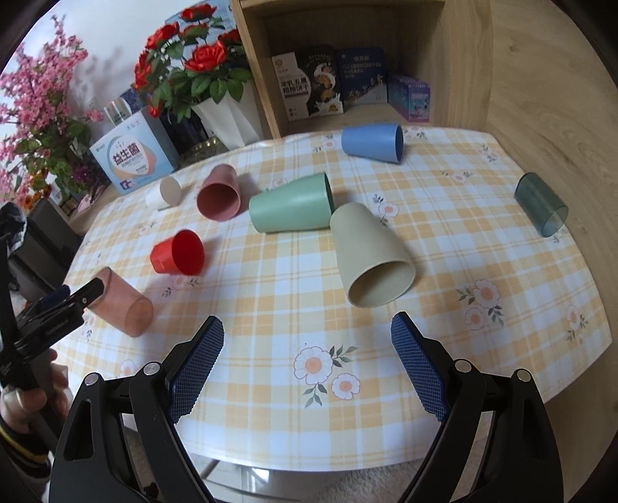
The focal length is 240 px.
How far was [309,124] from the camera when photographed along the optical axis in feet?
2.00

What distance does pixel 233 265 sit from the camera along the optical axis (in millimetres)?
314

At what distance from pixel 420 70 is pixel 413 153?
1.112ft

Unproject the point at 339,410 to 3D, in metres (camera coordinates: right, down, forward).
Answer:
(0.032, 0.141, 0.187)

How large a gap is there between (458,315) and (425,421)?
0.12m

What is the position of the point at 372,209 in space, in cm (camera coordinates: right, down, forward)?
(9.6, -6.8, 32.7)

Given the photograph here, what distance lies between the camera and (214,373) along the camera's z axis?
228 mm

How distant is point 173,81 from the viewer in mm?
308

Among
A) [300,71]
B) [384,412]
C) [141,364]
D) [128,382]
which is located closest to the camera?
[128,382]

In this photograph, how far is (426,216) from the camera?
301mm

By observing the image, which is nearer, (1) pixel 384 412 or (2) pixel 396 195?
(1) pixel 384 412

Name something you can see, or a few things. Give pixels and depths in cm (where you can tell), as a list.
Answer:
- beige cup (371, 259): 19.7 cm
- wooden shelf (390, 58)

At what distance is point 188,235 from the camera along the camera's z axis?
1.012 ft

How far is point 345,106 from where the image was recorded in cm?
65.7

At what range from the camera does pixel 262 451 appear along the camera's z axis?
170 millimetres

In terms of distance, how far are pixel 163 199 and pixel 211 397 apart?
1.236ft

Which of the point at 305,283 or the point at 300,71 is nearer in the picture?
the point at 305,283

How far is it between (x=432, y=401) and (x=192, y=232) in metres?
0.33
